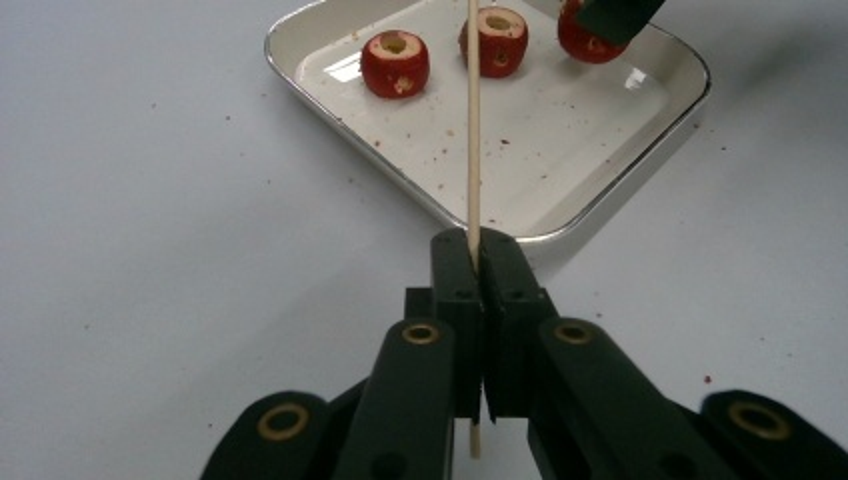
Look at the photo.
Quick one: depth of the metal tray? Tell me briefly. -> 186 millimeters from the camera.
I'm curious how wide the small cored fruit located at [397, 57] is. Tell me briefly. -> Roughly 28 millimeters.
